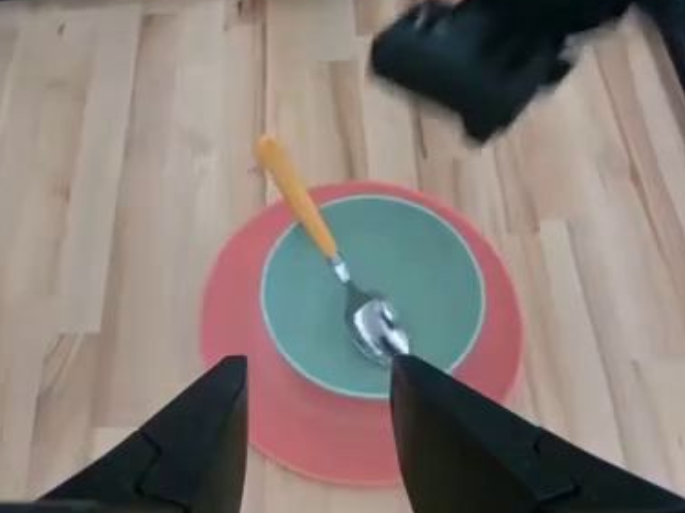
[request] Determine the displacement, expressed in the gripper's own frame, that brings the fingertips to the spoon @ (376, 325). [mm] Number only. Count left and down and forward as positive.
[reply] [-67, 132, 305]
